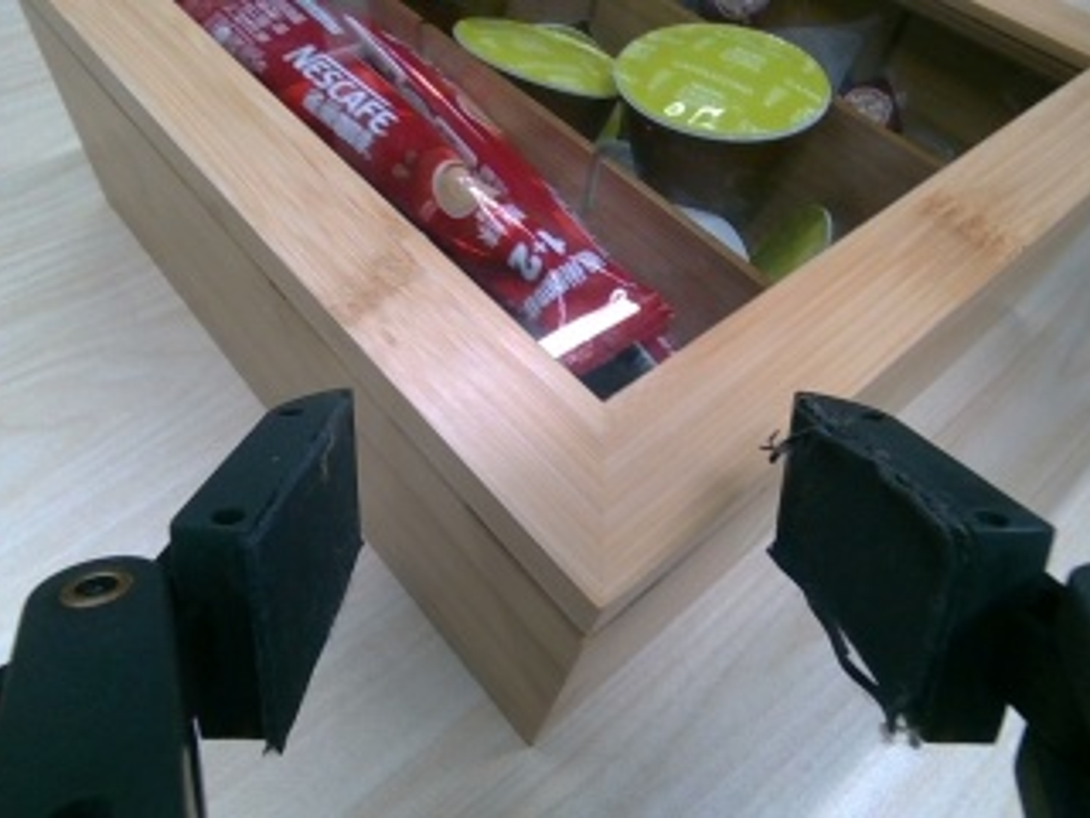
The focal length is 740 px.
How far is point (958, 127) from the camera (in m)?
0.234
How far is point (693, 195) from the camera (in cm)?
18.9
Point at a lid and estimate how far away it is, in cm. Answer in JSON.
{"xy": [720, 80], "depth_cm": 18.1}
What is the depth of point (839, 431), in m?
0.085
